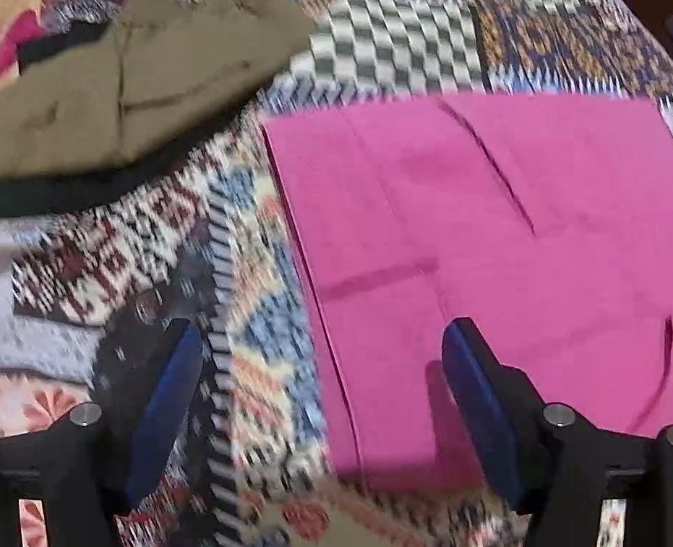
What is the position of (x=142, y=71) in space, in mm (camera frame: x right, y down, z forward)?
(-172, -174, 337)

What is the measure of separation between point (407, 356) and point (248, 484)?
77 mm

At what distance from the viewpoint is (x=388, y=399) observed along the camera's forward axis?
0.15 meters

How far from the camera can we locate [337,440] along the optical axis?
15.2 cm

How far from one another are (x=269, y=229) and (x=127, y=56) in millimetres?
265

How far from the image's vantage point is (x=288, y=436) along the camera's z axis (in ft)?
0.53

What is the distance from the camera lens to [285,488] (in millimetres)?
151

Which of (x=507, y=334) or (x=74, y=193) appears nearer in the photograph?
(x=507, y=334)

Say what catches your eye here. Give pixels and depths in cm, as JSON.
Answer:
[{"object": "olive garment", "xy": [125, 95], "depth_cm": 32.8}, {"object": "patterned bedspread", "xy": [248, 471], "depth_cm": 15.7}, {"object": "pink pants", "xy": [501, 239], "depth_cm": 18.4}]

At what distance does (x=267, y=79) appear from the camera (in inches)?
12.54

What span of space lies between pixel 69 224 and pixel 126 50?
0.18 metres

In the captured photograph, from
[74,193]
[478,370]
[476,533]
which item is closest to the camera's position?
[478,370]

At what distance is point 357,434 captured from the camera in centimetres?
14.8

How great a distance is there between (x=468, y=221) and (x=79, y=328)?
0.26 metres

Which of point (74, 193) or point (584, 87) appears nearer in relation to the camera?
point (74, 193)

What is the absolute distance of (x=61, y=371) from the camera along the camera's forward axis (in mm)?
251

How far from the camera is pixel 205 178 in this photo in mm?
280

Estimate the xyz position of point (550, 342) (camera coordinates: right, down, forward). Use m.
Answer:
(0.082, 0.029, 0.156)
